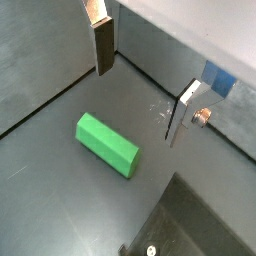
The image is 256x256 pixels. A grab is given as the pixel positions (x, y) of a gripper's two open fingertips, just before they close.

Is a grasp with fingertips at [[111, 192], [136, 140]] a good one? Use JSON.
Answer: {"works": true}

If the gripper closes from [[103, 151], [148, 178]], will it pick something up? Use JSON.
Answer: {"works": false, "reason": "finger_hits_object"}

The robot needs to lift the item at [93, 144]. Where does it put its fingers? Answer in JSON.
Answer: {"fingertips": [[96, 180], [109, 122]]}

